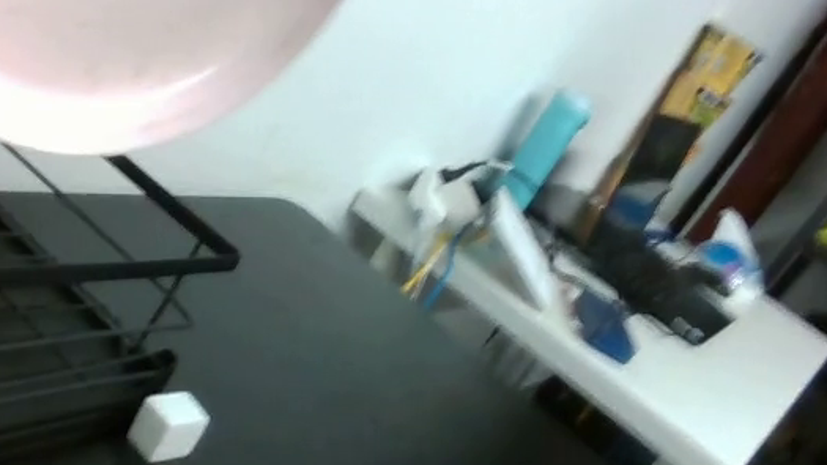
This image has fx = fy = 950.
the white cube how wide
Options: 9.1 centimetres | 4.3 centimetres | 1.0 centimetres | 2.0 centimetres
4.3 centimetres
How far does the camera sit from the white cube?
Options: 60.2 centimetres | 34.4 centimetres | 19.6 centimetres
60.2 centimetres
